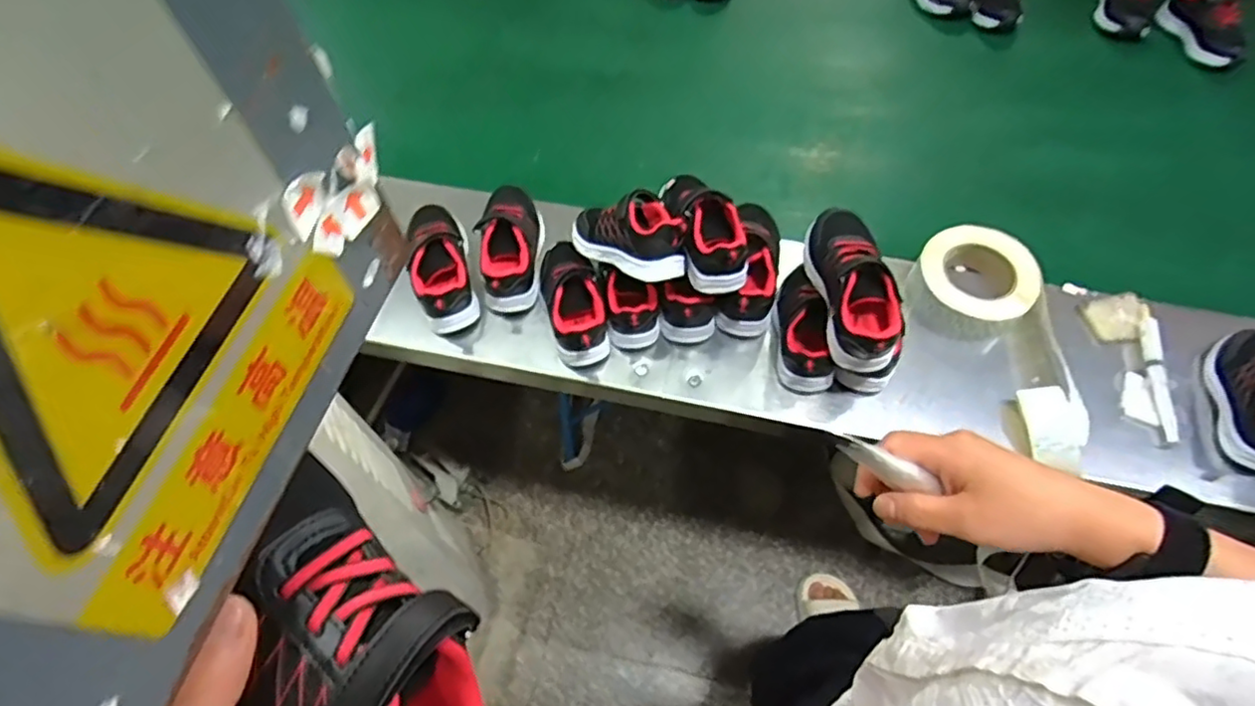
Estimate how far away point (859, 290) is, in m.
0.616
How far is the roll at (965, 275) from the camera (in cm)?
73.3
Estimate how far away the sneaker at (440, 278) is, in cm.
76.3
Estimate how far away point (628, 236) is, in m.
0.662
